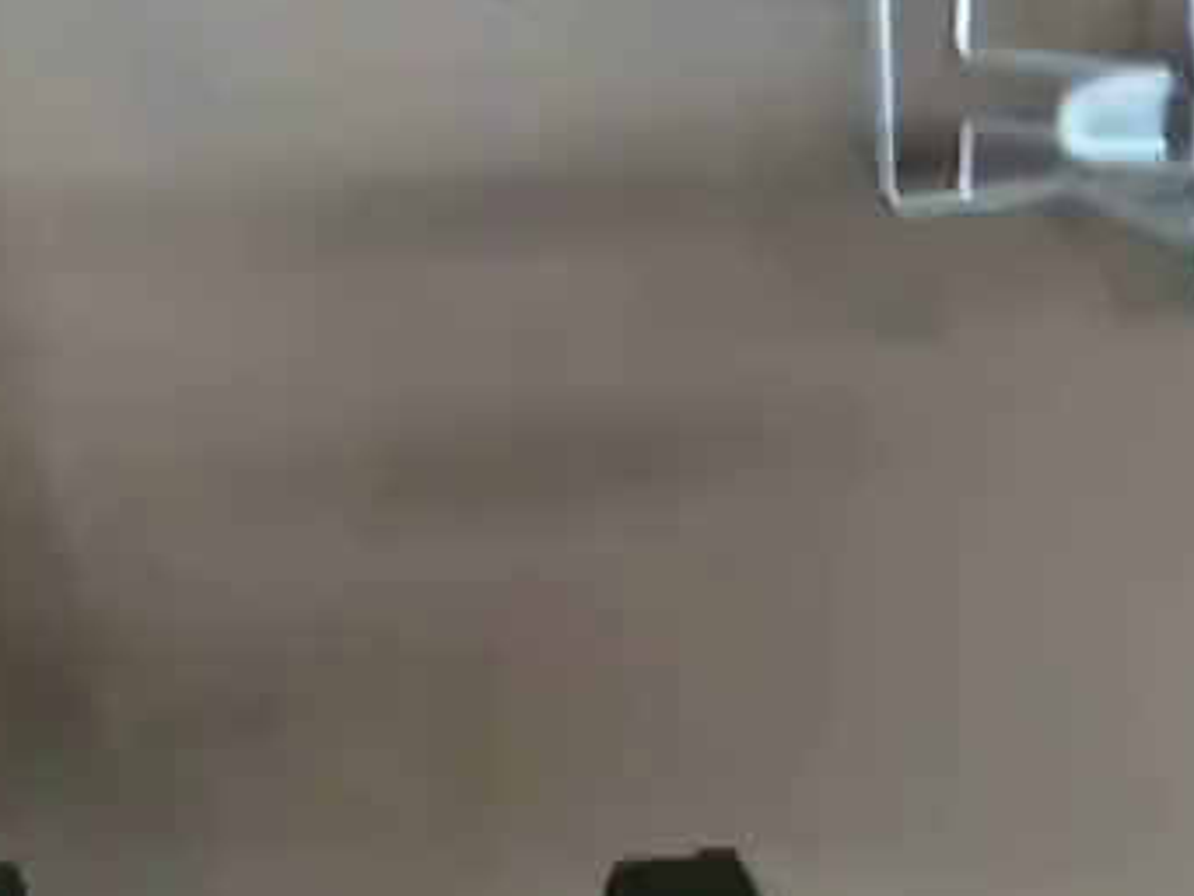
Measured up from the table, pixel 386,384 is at zero centimetres.
